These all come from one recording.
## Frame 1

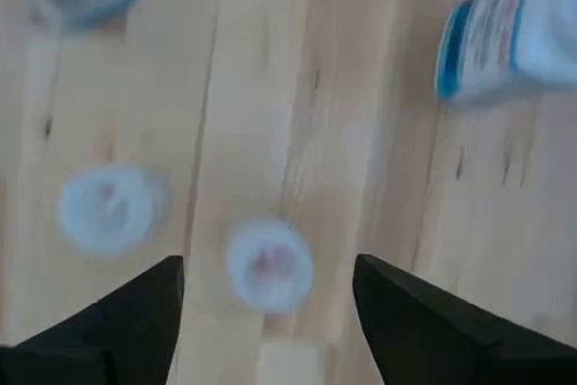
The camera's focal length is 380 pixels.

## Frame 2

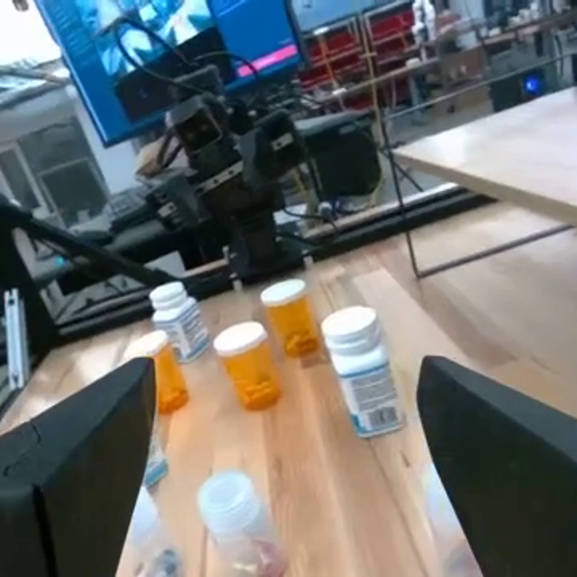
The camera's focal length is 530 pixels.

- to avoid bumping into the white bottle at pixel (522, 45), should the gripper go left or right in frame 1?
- left
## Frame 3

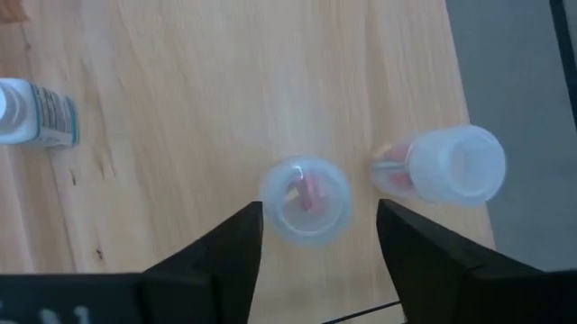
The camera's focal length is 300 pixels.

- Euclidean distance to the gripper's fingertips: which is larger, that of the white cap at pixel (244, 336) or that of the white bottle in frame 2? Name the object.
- the white cap
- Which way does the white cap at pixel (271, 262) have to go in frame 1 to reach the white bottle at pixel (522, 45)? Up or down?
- up
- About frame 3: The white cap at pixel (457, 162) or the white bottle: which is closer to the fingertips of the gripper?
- the white cap
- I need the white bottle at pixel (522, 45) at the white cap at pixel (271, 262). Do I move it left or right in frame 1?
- left
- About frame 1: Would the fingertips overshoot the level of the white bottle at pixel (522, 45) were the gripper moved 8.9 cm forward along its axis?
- yes
